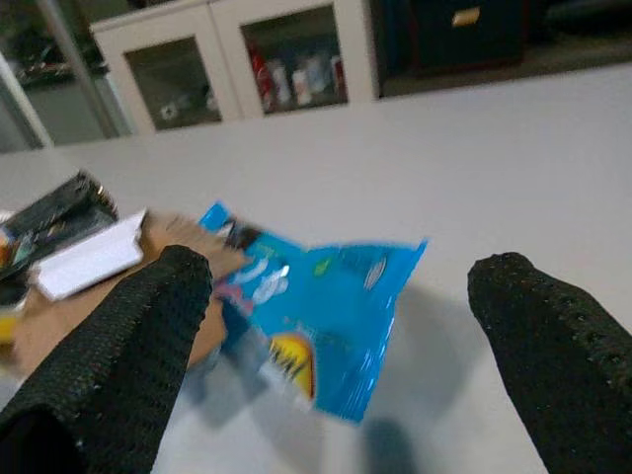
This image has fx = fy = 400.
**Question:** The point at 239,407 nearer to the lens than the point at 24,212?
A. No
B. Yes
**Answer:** B

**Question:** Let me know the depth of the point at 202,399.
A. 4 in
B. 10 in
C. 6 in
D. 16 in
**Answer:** C

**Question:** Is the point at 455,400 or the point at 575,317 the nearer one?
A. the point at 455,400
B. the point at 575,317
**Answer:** B

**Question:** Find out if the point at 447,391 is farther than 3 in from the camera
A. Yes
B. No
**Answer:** A

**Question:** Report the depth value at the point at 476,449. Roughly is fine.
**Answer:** 5 in

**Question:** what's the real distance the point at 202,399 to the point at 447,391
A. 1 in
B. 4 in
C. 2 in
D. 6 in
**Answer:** B

